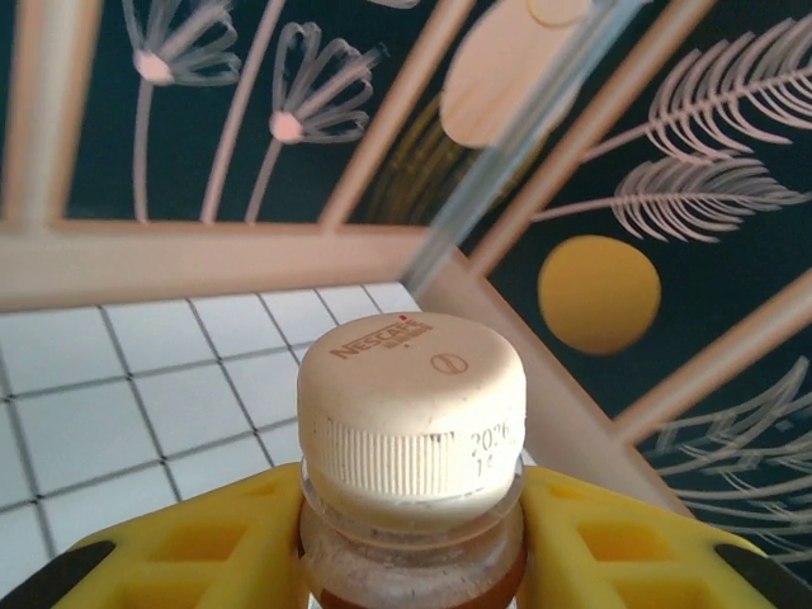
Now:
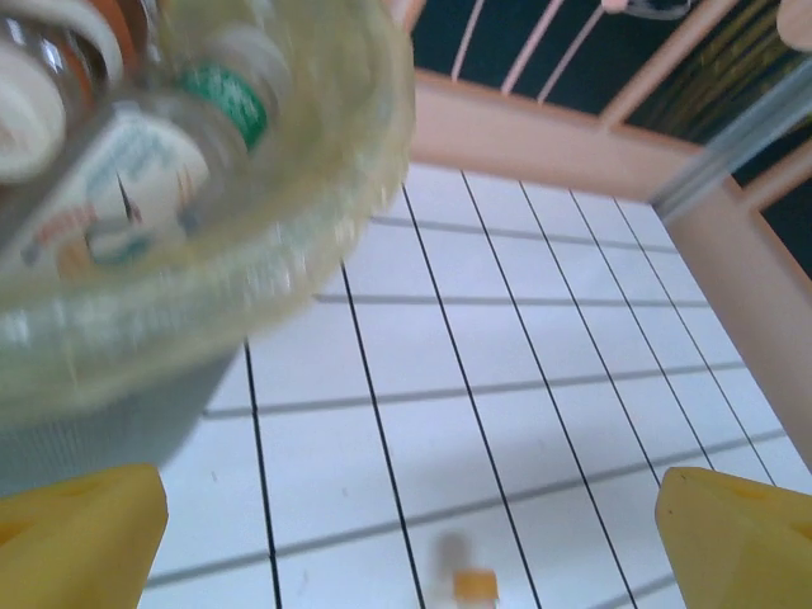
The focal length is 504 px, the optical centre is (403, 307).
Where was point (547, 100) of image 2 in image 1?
[258, 221]
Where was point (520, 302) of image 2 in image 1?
[264, 429]
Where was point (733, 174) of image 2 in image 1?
[459, 247]
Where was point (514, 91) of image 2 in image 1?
[218, 220]
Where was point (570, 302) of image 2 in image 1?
hidden
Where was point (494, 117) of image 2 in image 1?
[205, 245]
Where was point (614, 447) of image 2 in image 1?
hidden
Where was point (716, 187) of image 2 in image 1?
[448, 259]
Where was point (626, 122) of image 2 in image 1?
[347, 223]
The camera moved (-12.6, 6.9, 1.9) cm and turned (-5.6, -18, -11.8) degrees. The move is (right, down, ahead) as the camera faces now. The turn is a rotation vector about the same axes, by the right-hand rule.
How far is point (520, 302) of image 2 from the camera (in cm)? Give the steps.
Match in image 1: (264, 429)
Lens distortion: small
Without the rotation = (264, 429) rotated by (5.6, 18, 11.8) degrees = (410, 361)
Parallax in x = 410 - 520 = -110 px
Pixels from centre = 410 - 403 = 7 px
Depth = (focal length * move right - pixels from centre * move ahead) / parallax = (504 * (-12.6) - 7 * 1.9) / (-110) = (-6350.4 - 13.3) / (-110) = -6363.7 / (-110) = 57.9 cm
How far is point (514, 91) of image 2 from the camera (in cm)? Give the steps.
Match in image 1: (218, 220)
Lens distortion: small
Without the rotation = (218, 220) rotated by (5.6, 18, 11.8) degrees = (406, 155)
Parallax in x = 406 - 514 = -108 px
Pixels from centre = 406 - 403 = 3 px
Depth = (focal length * move right - pixels from centre * move ahead) / parallax = (504 * (-12.6) - 3 * 1.9) / (-108) = (-6350.4 - 5.7) / (-108) = -6356.1 / (-108) = 58.9 cm
